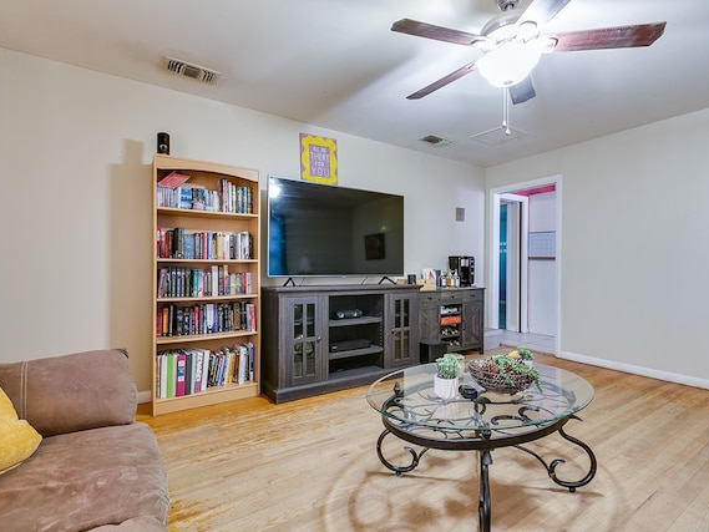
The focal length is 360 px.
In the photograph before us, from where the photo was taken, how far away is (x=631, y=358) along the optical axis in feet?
12.0

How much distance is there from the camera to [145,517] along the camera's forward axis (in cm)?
91

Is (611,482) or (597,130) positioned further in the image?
(597,130)

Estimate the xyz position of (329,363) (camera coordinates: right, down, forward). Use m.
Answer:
(-0.24, 0.92, 3.37)

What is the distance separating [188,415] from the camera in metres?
2.54

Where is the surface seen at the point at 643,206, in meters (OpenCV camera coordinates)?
(2.87, -0.59, 3.60)

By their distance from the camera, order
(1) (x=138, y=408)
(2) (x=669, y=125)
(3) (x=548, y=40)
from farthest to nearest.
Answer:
1. (2) (x=669, y=125)
2. (1) (x=138, y=408)
3. (3) (x=548, y=40)

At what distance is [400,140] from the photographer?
13.0 feet

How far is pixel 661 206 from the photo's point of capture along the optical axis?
11.4 feet

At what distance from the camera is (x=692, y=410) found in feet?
8.87

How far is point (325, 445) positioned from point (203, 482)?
2.25 ft

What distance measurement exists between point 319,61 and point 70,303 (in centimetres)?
245

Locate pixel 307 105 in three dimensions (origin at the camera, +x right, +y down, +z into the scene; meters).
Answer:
(-0.42, -1.41, 3.12)

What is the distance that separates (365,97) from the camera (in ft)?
9.77

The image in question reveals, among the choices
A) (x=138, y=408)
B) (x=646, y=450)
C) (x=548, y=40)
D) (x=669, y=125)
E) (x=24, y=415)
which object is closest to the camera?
(x=24, y=415)

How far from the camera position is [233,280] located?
291cm

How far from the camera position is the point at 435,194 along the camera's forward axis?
455 cm

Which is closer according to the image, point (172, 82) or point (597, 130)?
point (172, 82)

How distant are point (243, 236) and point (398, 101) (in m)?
1.73

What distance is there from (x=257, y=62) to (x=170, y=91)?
2.90 feet

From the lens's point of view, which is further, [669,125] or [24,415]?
[669,125]

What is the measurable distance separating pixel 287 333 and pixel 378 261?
4.27 feet

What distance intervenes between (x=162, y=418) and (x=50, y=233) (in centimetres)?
151
